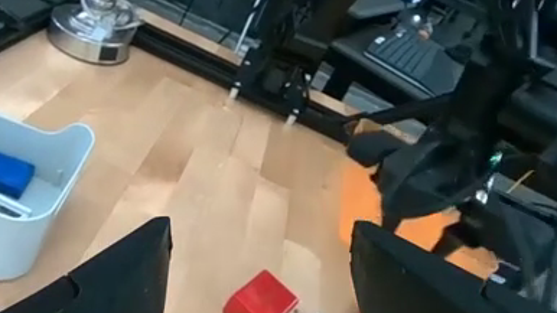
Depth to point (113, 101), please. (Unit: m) 0.611 meters
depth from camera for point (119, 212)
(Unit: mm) 459 millimeters
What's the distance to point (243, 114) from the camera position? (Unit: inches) 29.6 inches
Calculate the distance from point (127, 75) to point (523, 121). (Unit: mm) 524 millimeters
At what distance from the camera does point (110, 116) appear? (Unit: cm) 58.1 centimeters
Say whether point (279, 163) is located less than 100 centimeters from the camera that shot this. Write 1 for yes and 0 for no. 1
